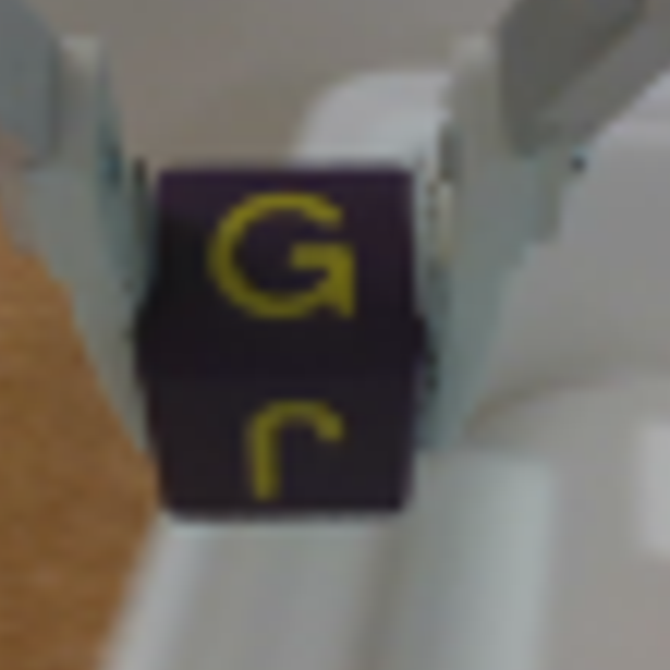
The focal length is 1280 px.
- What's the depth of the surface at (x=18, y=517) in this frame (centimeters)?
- Approximately 40.2 centimeters.
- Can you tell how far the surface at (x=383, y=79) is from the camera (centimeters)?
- That's 37.2 centimeters.
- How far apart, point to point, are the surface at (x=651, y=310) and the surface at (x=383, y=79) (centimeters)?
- approx 10.5 centimeters
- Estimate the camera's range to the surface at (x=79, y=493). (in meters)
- I'd estimate 0.407 meters.
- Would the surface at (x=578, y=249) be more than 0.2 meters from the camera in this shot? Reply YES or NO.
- YES
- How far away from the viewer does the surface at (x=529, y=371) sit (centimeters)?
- It's 39.9 centimeters away.
